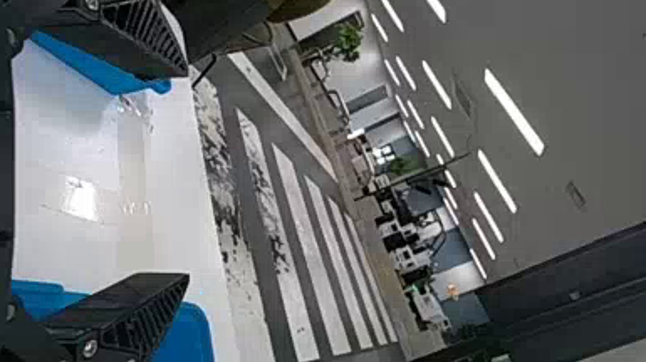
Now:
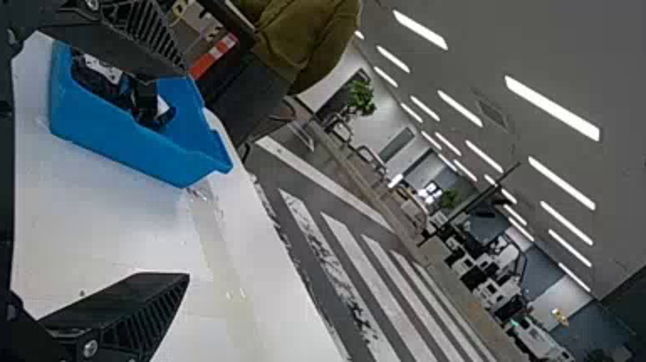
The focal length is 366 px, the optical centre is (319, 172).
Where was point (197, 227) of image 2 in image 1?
[119, 137]
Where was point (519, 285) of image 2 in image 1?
[430, 258]
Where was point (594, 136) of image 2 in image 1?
[538, 150]
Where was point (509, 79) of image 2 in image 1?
[488, 74]
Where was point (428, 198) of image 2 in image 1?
[380, 159]
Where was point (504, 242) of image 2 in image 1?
[432, 218]
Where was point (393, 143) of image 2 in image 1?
[365, 96]
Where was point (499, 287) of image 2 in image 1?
[413, 255]
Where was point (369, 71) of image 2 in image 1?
[366, 16]
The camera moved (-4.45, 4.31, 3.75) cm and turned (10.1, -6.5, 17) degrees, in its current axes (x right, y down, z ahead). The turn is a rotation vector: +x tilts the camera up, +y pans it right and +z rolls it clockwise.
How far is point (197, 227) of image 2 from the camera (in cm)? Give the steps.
Match in image 1: (119, 137)
Lens distortion: small
Without the rotation = (119, 137) rotated by (-10.1, 6.5, -17) degrees = (175, 253)
Disparity in y = 253 − 227 = 26 px
Pixels from centre = 253 − 172 = 81 px
Depth = (focal length × move down − pixels from centre × move ahead) / disparity = (366 × 4.31 − 81 × 3.75) / 26 = (1577.46 − 303.75) / 26 = 1273.71 / 26 = 49.0 cm
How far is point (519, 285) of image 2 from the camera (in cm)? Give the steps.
Match in image 1: (430, 258)
Lens distortion: small
Without the rotation = (430, 258) rotated by (-10.1, 6.5, -17) degrees = (517, 287)
Disparity in x = 517 − 519 = -2 px, too small to triangulate
Depth ≈ 788.7 cm
